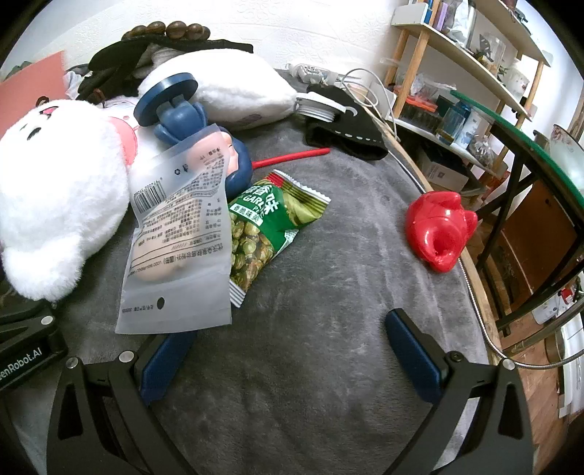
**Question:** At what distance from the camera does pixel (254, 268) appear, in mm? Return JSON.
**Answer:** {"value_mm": 115}

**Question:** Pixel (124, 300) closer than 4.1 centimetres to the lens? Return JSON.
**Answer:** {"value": false}

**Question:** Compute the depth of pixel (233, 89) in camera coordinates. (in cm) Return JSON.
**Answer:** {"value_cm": 16.9}

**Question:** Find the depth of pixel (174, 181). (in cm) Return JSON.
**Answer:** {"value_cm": 12.9}

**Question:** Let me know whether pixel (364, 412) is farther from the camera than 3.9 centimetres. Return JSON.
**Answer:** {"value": true}

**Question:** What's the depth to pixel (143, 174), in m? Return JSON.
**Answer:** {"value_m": 0.122}

